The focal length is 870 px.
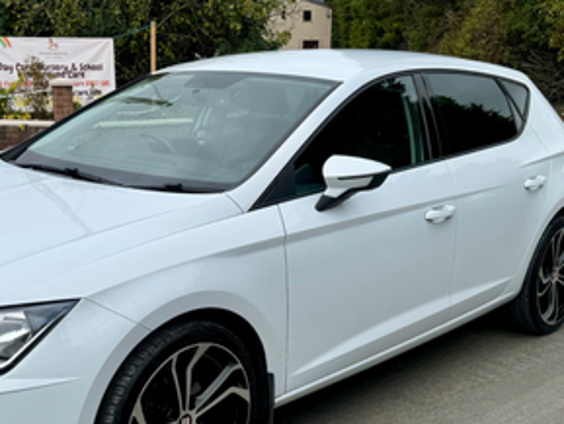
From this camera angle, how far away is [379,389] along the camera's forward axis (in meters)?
4.36

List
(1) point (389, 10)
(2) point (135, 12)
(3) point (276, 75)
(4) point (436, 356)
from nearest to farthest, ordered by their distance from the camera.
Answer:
(3) point (276, 75), (4) point (436, 356), (2) point (135, 12), (1) point (389, 10)

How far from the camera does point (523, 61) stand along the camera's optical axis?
69.6ft

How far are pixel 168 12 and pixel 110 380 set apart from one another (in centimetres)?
1335

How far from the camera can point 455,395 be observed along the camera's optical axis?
4.31m

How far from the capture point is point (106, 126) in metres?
4.22

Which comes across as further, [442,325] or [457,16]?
[457,16]

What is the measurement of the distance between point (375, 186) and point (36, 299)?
148 centimetres

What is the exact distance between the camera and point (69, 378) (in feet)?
8.57

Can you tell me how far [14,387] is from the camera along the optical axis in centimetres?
254

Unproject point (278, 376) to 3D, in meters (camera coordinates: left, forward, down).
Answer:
(0.02, 3.37, 0.63)

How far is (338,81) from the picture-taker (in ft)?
12.7

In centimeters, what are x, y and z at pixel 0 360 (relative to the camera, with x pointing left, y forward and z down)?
(84, 257, 45)

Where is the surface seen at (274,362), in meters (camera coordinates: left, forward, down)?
(0.03, 3.32, 0.57)

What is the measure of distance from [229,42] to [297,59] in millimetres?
12455

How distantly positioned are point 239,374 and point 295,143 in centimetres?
96

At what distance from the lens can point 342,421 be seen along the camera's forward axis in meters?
3.98

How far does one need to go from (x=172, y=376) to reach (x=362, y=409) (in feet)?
4.72

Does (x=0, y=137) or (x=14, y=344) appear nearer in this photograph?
(x=14, y=344)

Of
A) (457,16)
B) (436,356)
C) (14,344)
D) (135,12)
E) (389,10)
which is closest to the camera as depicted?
(14,344)

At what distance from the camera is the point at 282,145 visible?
3.51 m

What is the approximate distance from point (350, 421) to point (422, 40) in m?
24.2

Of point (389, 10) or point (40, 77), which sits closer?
point (40, 77)
